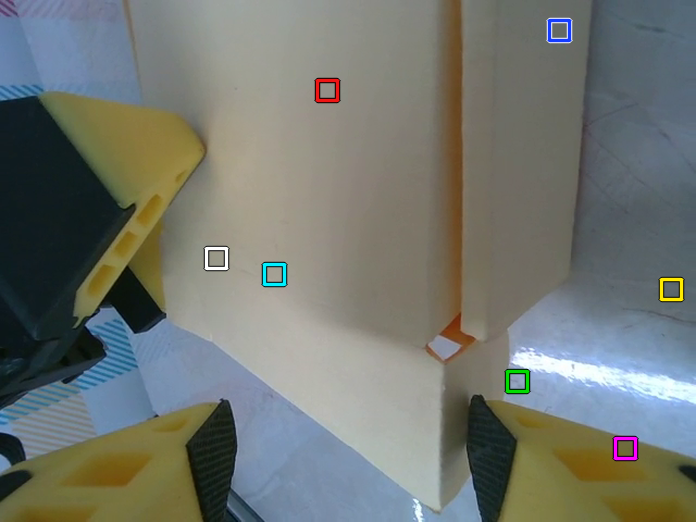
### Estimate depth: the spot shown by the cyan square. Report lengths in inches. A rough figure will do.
roughly 5 inches

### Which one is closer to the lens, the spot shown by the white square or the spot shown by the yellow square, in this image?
the spot shown by the yellow square

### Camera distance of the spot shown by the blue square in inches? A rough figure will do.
roughly 3 inches

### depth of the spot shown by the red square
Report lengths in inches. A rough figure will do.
roughly 3 inches

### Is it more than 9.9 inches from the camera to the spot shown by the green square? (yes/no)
no

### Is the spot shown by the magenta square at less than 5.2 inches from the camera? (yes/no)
yes

